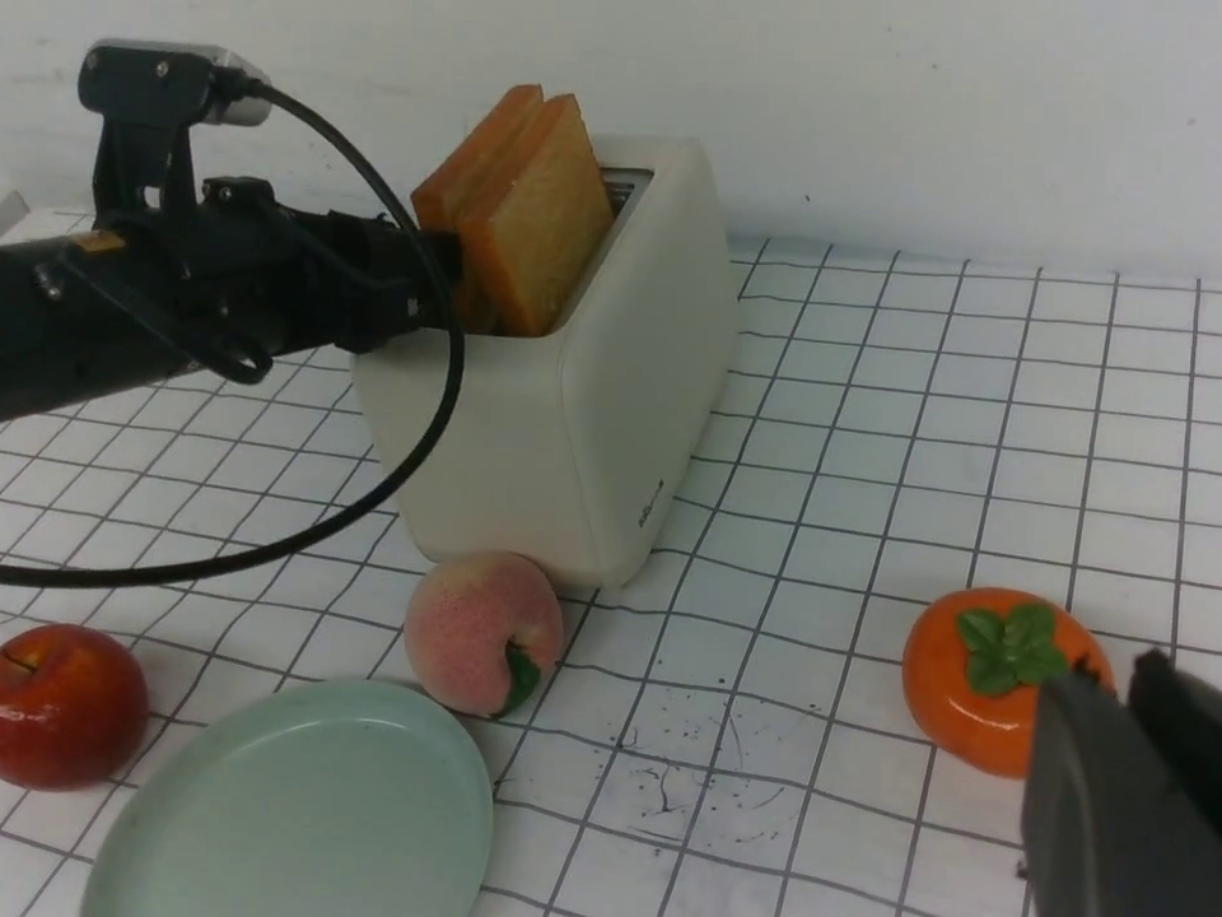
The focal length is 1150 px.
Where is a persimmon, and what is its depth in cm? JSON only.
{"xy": [996, 638], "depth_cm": 49.1}
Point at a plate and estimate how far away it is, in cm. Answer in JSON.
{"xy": [316, 813], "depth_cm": 55.1}
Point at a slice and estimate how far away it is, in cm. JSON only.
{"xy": [537, 218], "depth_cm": 53.5}
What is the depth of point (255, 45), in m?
0.905
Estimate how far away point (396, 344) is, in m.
0.536
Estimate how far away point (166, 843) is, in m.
0.552
